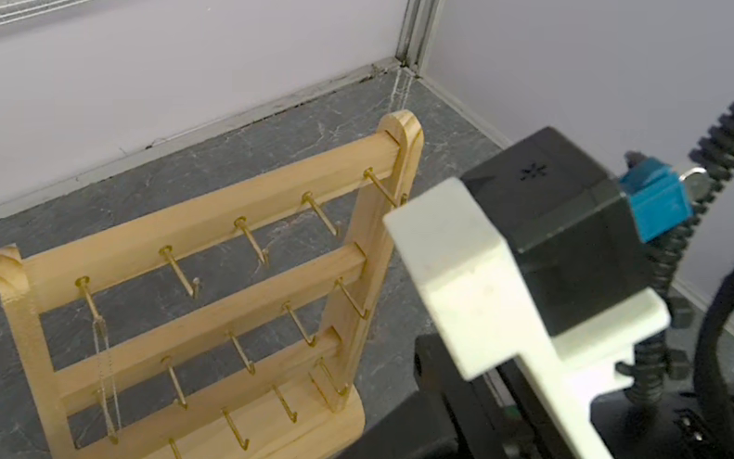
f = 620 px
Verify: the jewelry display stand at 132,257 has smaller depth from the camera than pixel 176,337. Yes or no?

Yes.

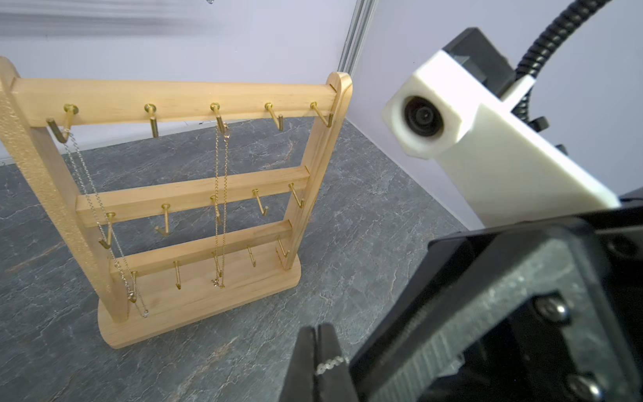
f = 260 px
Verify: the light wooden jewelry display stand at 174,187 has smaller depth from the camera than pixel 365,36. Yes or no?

Yes.

